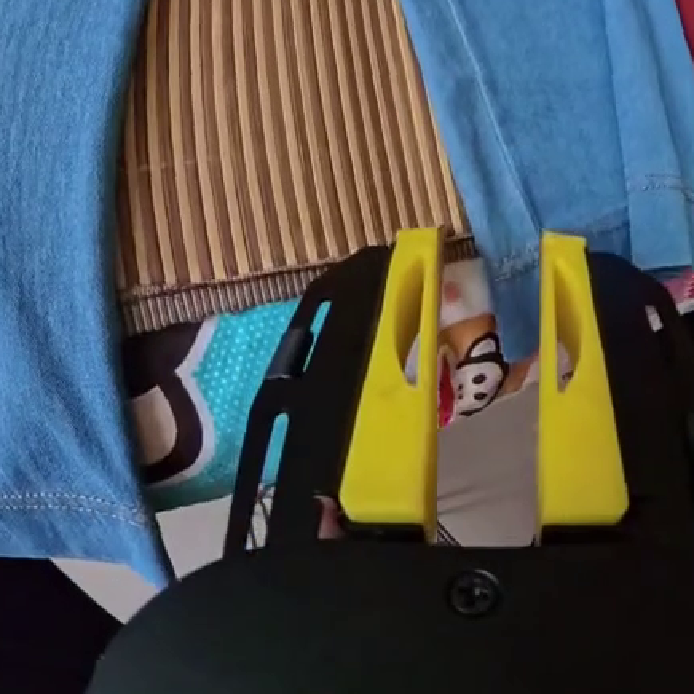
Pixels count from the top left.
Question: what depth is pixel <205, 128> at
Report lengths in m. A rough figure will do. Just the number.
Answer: 0.17

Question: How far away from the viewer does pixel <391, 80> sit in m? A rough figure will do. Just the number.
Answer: 0.18

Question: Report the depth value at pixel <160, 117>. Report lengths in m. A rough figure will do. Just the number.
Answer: 0.16

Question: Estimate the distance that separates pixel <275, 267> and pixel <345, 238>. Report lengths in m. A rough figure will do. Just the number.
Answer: 0.03

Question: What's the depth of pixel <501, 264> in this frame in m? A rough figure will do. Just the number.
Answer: 0.19

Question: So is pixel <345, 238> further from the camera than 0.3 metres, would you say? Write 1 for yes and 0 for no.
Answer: 0

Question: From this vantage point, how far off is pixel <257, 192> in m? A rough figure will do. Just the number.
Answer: 0.17

